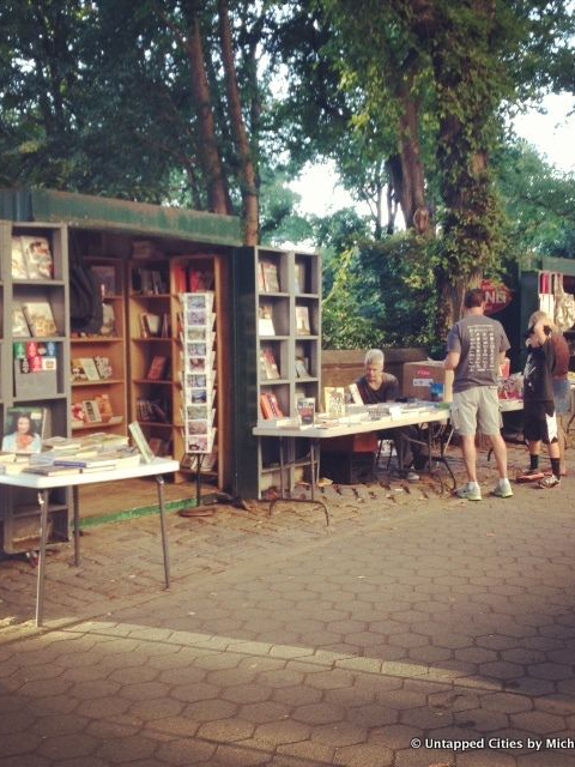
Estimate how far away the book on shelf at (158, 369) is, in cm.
993.0
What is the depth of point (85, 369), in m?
9.688
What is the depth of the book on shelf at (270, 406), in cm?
897.7
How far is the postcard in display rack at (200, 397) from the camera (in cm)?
861.7
